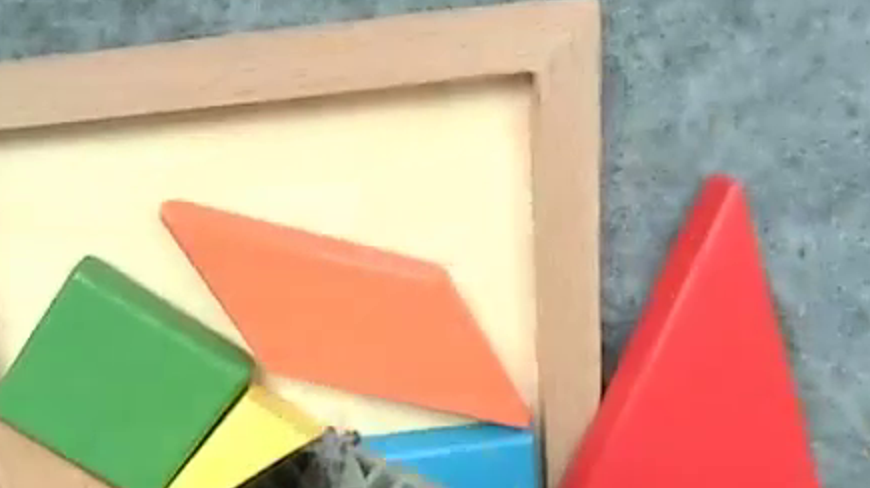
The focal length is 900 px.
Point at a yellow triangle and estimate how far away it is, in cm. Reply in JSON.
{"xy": [263, 429], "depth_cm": 16.4}
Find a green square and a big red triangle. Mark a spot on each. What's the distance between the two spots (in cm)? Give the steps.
Green square: pixel (121, 381), depth ≈ 16.1 cm
Big red triangle: pixel (691, 471), depth ≈ 16.1 cm
Gap in the image plane ≈ 10.2 cm
Depth gap = 16.1 − 16.1 = 0.0 cm
Distance = √(gap in the image plane² + depth gap²) = √(10.2² + 0.0²) = 10.2 cm
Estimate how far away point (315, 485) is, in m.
0.125
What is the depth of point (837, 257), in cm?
15.8
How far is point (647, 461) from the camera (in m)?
0.159
